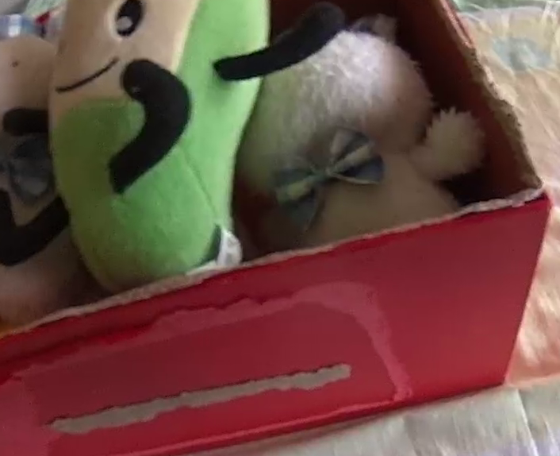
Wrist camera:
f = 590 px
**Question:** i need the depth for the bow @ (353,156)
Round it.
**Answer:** I'd say 20 cm.

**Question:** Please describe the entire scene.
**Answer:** A red cardboard box with rough, worn edges holds several plush toys, including a green one with a smiling face and black limbs and a fluffy pale one with a bow. The front of the box has a long, torn strip where the bare cardboard shows. The box rests on pale, patterned fabric.

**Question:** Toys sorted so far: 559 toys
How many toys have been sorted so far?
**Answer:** 559 toys.

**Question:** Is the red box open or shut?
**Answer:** Open.

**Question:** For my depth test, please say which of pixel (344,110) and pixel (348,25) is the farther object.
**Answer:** I think pixel (348,25).

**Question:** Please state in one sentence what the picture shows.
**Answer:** The picture shows plush toys gathered in a red cardboard box that stands on light-coloured fabric.

